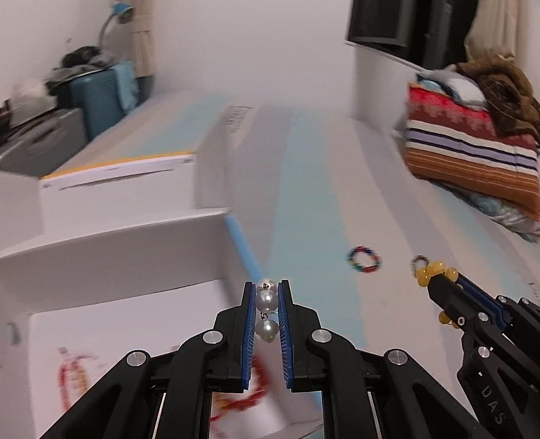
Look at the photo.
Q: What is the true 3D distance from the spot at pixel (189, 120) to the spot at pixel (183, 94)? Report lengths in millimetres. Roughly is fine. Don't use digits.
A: three hundred forty-six millimetres
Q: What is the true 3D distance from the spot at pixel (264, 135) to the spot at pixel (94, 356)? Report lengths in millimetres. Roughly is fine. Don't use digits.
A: eight hundred twenty-eight millimetres
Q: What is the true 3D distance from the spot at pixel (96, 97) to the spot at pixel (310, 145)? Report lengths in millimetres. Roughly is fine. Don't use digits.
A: eight hundred eighty-eight millimetres
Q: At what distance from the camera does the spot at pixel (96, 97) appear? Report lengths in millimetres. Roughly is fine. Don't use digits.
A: seven hundred thirty-six millimetres
